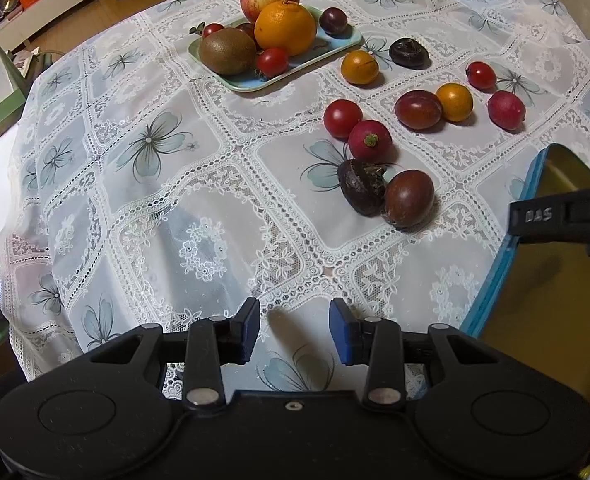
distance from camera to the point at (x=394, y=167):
9.2 in.
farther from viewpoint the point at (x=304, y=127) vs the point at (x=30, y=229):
The point at (x=30, y=229).
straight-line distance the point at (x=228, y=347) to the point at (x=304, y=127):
8.1 in.
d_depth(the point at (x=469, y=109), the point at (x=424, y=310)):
2.1 in.
